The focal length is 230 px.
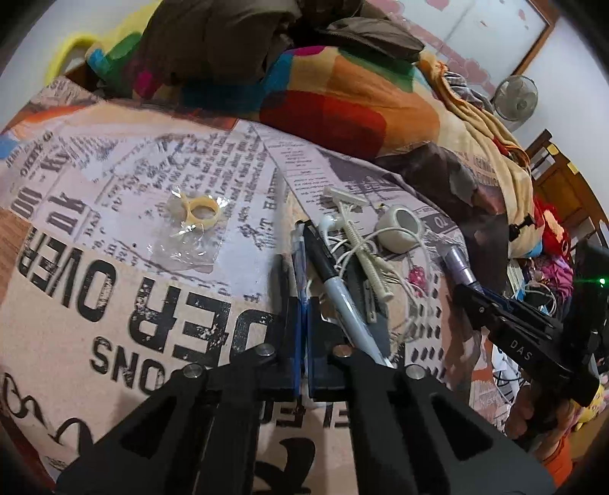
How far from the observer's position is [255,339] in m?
0.13

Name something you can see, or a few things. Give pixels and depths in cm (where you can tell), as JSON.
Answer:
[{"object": "cream plastic tie", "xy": [358, 244]}, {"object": "newspaper-print bedsheet", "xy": [114, 305], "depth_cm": 10.3}, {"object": "grey pen", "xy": [343, 301], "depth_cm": 13.4}, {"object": "yellow ring", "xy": [200, 213]}, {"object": "bottle", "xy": [459, 263], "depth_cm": 19.2}]

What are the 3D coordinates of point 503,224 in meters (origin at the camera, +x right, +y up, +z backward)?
(0.317, 0.034, -0.272)

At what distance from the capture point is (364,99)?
27.1 cm

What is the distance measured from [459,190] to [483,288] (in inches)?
7.27

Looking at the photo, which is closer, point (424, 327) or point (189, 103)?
point (424, 327)

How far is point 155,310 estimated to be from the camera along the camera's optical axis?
11.3 cm

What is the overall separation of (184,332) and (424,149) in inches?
13.41

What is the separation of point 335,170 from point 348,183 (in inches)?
0.71

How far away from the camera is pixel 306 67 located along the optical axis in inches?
9.52

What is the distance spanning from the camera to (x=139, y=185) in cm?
14.4

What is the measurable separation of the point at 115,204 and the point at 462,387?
331 millimetres

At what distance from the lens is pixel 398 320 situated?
163 mm

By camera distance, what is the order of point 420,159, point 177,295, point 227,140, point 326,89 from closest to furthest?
point 177,295 → point 227,140 → point 326,89 → point 420,159

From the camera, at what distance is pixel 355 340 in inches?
4.88

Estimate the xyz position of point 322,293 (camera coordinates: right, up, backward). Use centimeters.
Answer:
(1.1, -3.0, -14.9)

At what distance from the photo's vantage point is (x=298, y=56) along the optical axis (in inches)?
9.19

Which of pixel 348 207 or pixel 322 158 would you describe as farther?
pixel 322 158
